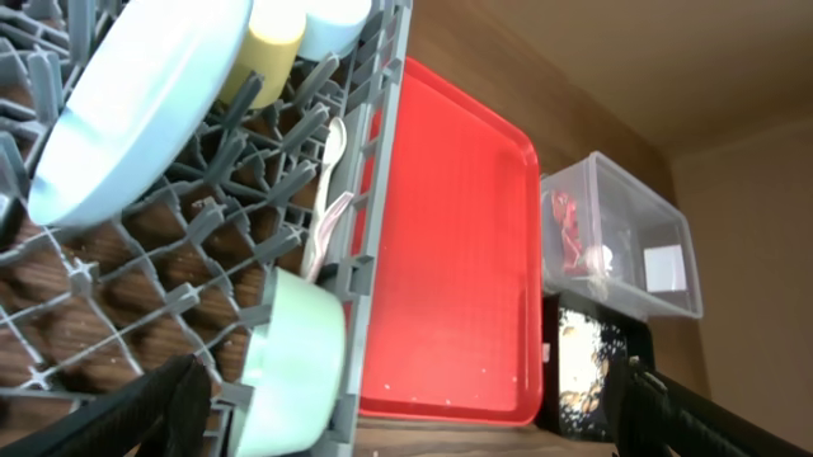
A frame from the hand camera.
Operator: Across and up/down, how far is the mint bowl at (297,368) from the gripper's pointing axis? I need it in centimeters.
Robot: 6.0 left; 9.9 down
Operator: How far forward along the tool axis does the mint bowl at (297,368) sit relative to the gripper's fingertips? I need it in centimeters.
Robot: 10.2
